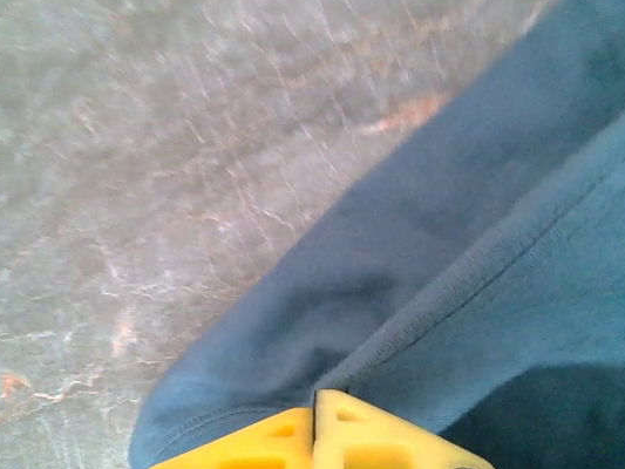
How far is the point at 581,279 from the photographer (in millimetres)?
141

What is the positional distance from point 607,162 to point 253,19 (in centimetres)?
14.4

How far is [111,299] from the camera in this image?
0.215 m

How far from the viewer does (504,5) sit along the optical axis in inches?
6.60

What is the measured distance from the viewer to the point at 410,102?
17.7cm

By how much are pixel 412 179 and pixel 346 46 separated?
0.195 feet

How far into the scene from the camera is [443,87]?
174 mm

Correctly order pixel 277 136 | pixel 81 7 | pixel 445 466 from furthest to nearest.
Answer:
pixel 81 7 → pixel 277 136 → pixel 445 466

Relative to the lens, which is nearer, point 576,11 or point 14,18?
point 576,11

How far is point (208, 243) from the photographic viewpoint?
0.201 m

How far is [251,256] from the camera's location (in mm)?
195

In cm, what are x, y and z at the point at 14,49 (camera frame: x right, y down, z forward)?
(-14.9, -9.2, 23.0)

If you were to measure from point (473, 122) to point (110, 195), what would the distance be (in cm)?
16.1

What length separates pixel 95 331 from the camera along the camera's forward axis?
0.716 feet

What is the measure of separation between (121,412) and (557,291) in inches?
7.62

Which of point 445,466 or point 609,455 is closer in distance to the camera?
point 445,466

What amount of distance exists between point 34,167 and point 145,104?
0.230 feet

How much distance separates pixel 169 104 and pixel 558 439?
7.97 inches

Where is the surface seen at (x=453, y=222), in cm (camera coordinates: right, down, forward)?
(5.2, -0.5, 17.2)

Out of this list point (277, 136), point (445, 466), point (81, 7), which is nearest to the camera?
point (445, 466)

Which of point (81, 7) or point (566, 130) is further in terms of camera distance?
point (81, 7)

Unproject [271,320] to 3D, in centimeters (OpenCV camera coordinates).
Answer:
(-1.6, 3.5, 18.4)

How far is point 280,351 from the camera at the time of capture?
179 millimetres
